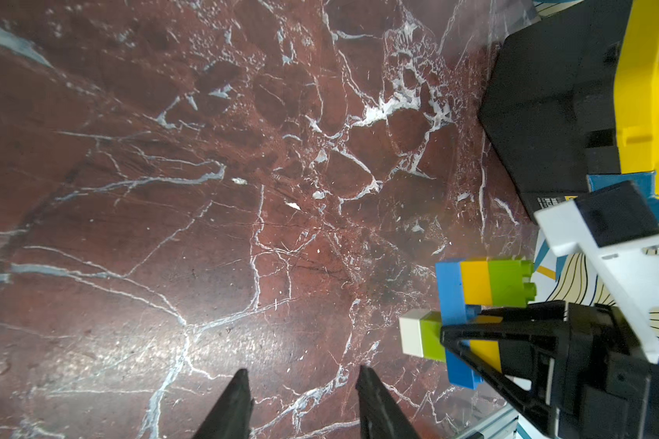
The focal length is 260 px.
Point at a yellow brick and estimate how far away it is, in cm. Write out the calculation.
Pixel: (476, 278)
Edges: (474, 261), (478, 304)
Apparent size = sqrt((478 - 474)**2 + (304 - 261)**2) = 43 px
Physical size ~ 3.4 cm
Depth = focal length * physical size / apparent size = 260 * 3.4 / 43 = 20.6 cm
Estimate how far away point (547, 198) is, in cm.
45.2
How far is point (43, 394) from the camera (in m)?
0.142
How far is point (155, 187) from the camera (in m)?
0.162
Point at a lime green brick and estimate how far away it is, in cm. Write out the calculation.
Pixel: (512, 289)
Edges: (510, 260), (515, 306)
Apparent size = sqrt((515 - 510)**2 + (306 - 260)**2) = 46 px
Physical size ~ 3.4 cm
Depth = focal length * physical size / apparent size = 260 * 3.4 / 46 = 19.2 cm
